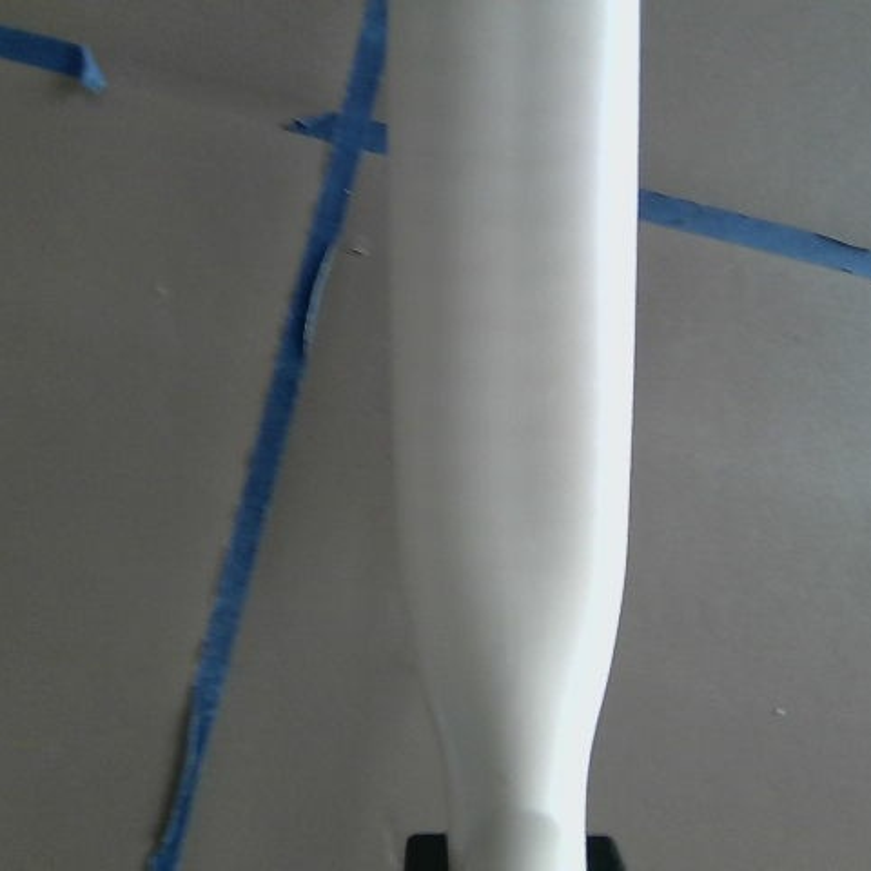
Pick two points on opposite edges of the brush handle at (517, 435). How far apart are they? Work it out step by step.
Real size ≈ 3.3 cm
Edges: (396, 435), (628, 435)
Size in pixels = 628 − 396 = 232 px
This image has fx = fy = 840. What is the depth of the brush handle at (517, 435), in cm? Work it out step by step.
Depth = focal length × real size / size in pixels = 840 × 3.3 / 232 = 11.9 cm
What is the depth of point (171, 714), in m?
0.29
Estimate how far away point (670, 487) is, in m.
0.29
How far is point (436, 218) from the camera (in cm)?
11.7
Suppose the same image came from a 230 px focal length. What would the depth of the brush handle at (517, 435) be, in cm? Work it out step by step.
Depth = focal length × real size / size in pixels = 230 × 3.3 / 232 = 3.3 cm
